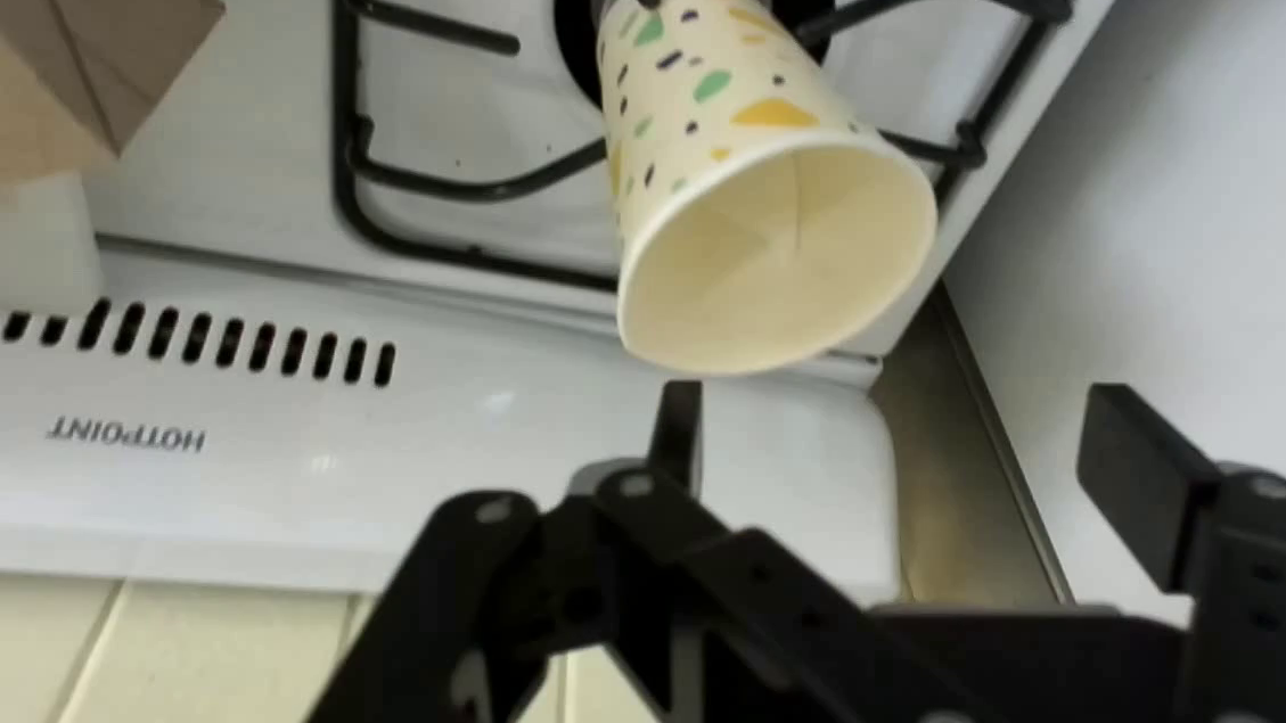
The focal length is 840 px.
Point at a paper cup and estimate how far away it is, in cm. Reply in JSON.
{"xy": [771, 204], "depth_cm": 22.3}
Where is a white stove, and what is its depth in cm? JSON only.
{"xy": [255, 236], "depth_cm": 31.9}
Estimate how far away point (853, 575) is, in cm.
36.1
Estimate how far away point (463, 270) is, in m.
0.339
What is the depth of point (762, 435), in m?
0.379
